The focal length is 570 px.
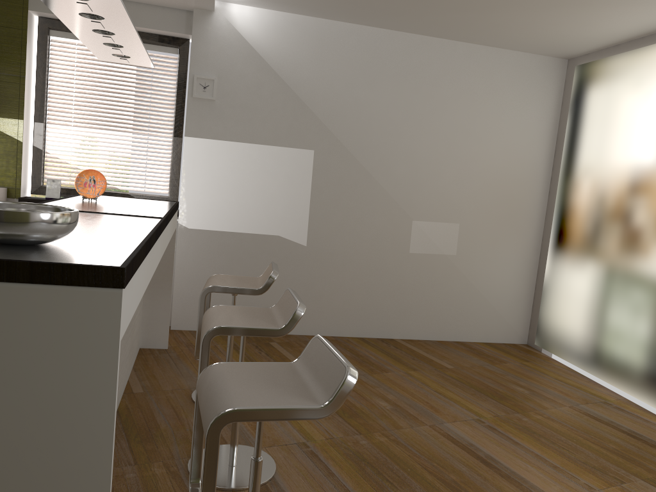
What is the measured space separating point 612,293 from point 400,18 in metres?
2.77

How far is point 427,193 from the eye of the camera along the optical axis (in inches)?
205

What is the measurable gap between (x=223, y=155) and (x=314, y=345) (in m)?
3.12

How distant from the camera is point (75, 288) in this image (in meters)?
1.39

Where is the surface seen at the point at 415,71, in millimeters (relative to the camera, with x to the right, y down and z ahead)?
(774, -1546, 5031)

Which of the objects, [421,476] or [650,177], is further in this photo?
[650,177]

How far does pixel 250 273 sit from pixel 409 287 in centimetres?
148

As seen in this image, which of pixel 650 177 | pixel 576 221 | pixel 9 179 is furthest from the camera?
pixel 576 221

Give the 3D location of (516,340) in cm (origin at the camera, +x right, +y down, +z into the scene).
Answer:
(185, 93, 560)

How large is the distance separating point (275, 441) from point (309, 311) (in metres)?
2.15

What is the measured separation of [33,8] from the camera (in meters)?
4.44

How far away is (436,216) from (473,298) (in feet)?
2.90

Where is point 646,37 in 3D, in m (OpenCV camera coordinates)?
(2.46, -1.61, 4.38)

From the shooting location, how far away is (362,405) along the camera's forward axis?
11.9 feet

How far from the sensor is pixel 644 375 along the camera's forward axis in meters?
4.12

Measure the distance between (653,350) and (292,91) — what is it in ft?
11.2

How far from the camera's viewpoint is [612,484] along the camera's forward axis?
293cm

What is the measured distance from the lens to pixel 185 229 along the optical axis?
479 cm

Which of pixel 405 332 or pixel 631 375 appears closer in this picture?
pixel 631 375

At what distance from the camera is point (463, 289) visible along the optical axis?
5407 mm

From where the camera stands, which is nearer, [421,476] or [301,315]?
[301,315]

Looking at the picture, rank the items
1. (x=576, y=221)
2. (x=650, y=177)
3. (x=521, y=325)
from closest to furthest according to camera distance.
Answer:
(x=650, y=177), (x=576, y=221), (x=521, y=325)

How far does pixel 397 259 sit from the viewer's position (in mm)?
5226
